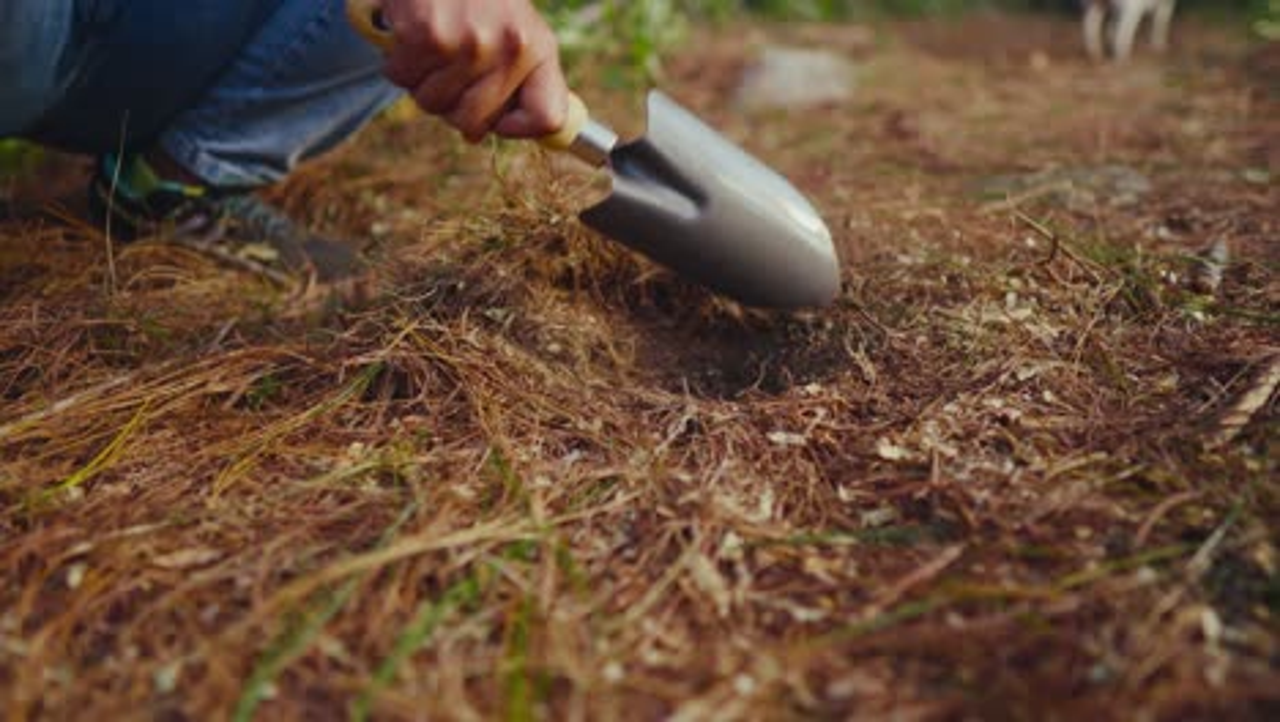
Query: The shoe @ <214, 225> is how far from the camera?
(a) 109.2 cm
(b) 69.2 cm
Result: (a) 109.2 cm
